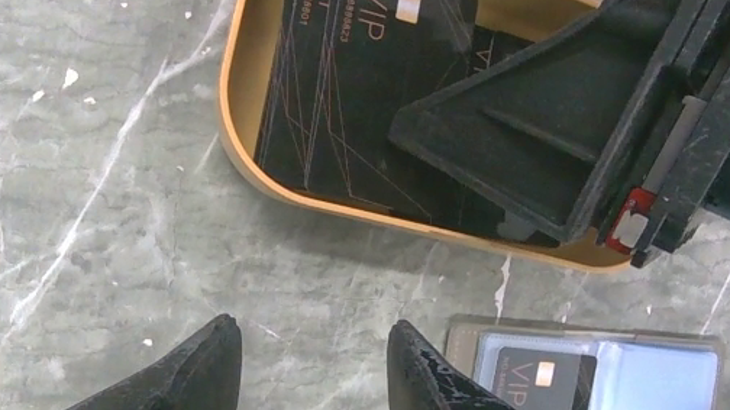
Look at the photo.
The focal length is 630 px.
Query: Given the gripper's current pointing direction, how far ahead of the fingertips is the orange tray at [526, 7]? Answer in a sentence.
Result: Only counting the approach direction, the orange tray is forward of the fingertip plane by 149 mm.
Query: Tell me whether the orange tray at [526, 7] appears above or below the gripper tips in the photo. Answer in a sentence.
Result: The orange tray at [526, 7] appears above the gripper tips in the photo.
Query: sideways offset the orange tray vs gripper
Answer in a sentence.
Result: Relative to the jaws, the side-to-side position of the orange tray is 78 mm right.
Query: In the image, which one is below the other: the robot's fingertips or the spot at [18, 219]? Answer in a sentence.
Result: The robot's fingertips appear below the spot at [18, 219] in the image.
